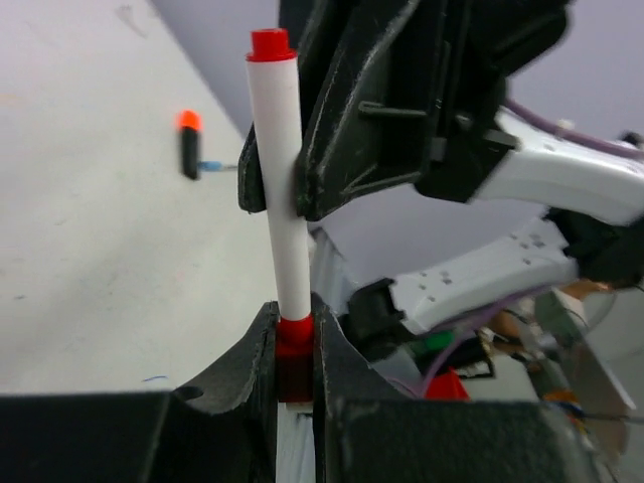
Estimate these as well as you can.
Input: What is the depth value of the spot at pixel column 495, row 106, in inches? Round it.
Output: 9 in
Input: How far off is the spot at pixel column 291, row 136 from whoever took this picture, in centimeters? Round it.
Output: 8 cm
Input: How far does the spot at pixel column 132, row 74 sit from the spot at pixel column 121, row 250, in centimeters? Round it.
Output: 25 cm
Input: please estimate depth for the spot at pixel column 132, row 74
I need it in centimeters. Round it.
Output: 46 cm
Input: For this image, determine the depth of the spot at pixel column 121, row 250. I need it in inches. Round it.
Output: 13 in
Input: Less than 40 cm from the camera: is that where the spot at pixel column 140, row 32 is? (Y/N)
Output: N
